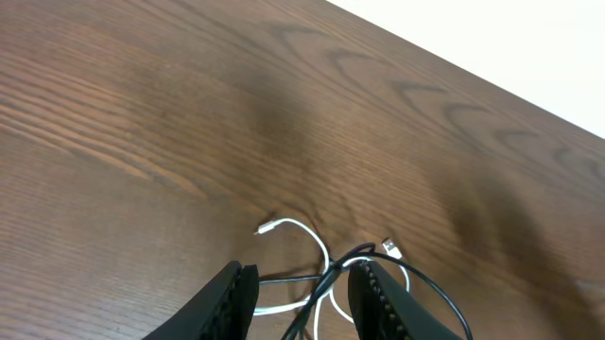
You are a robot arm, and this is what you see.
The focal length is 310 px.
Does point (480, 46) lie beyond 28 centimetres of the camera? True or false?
True
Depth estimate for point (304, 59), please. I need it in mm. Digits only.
421
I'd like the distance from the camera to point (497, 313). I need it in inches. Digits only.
15.7
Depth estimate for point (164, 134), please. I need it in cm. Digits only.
33.0
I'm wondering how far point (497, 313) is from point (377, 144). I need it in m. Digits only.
0.273
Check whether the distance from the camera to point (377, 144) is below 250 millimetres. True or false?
False
